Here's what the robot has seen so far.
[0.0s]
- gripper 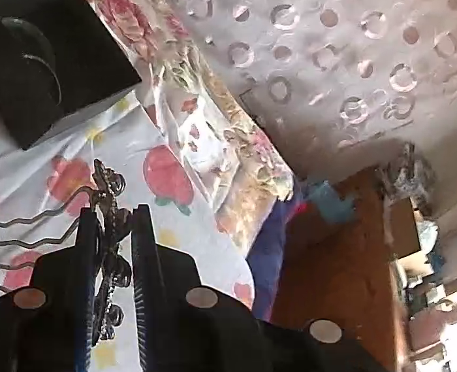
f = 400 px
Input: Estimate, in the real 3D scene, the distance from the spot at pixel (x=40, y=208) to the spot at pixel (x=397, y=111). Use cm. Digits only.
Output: 214.9
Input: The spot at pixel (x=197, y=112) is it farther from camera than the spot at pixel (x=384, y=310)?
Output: No
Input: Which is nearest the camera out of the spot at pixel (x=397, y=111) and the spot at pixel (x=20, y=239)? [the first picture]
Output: spot at pixel (x=20, y=239)
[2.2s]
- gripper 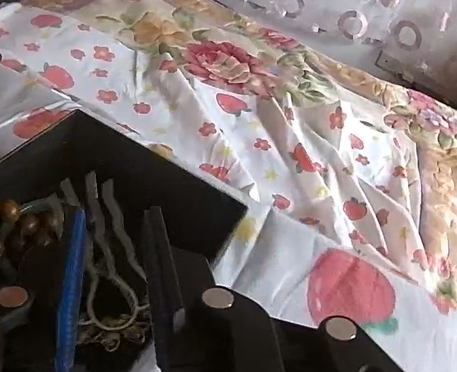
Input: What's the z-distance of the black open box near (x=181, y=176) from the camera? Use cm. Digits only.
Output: 23.4
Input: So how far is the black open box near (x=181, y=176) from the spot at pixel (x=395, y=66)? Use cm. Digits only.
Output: 192.5
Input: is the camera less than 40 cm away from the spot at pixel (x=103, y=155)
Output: Yes
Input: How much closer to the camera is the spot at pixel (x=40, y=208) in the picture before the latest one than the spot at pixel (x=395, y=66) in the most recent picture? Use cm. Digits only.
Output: 156.6
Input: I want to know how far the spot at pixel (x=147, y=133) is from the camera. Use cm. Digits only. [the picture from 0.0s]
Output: 44.4
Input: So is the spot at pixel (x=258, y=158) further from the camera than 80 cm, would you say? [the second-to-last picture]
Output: Yes
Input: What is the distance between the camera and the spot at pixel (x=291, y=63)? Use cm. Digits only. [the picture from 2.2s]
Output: 112.9
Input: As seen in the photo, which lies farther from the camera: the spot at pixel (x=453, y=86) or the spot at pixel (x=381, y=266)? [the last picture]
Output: spot at pixel (x=453, y=86)
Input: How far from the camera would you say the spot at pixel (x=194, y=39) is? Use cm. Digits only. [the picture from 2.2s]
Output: 106.2
